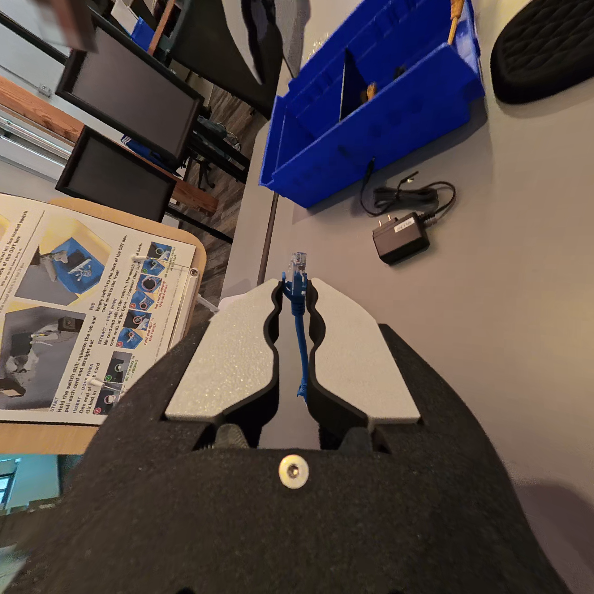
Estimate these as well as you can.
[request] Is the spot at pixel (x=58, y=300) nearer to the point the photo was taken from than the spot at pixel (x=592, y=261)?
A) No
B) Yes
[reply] A)
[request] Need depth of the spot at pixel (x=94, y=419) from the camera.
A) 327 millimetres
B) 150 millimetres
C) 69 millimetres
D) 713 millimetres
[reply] A)
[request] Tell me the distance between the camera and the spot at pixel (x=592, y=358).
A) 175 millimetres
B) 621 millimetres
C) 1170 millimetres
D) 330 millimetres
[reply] A)
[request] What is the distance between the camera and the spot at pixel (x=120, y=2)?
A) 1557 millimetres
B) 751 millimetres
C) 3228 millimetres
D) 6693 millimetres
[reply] A)
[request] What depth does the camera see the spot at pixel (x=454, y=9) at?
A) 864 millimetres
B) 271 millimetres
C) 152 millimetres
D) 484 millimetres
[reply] B)
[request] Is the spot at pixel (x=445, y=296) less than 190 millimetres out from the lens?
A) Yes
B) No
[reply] B)
